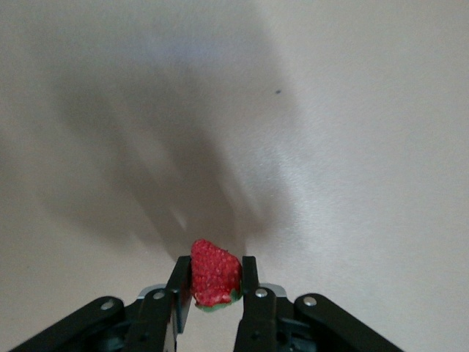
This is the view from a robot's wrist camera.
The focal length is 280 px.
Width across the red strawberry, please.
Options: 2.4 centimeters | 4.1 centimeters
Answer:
2.4 centimeters
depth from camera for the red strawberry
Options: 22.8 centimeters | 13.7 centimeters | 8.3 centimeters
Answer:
13.7 centimeters
